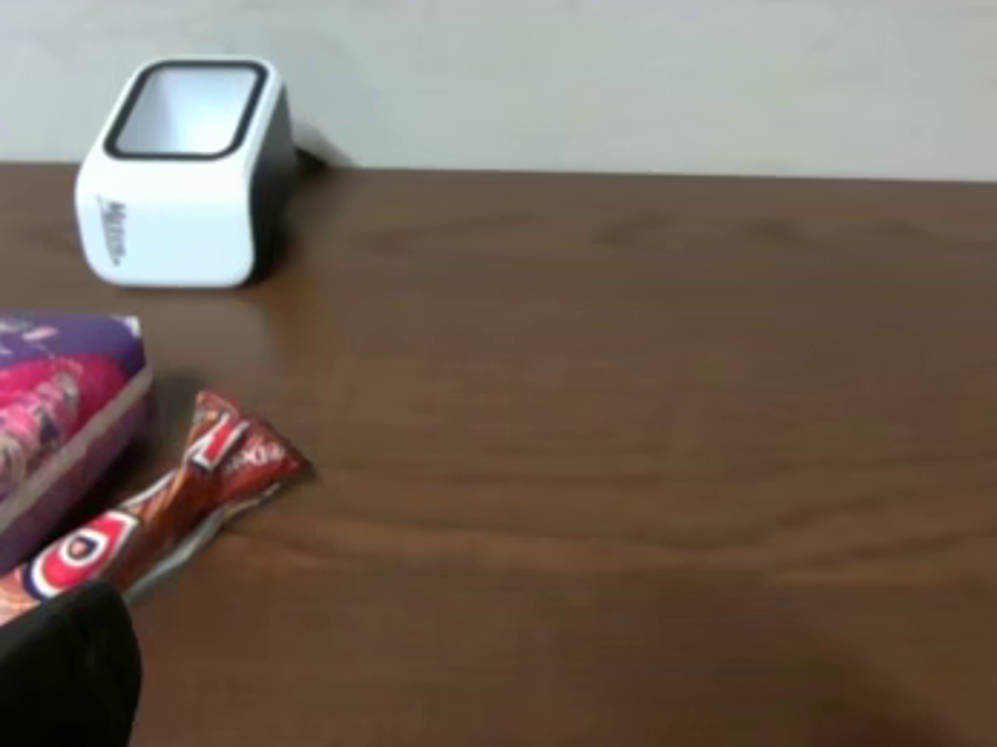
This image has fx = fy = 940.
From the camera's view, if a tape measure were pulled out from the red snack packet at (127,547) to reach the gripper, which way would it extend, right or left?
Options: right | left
right
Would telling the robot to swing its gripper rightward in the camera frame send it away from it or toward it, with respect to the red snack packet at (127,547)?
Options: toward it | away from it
away from it
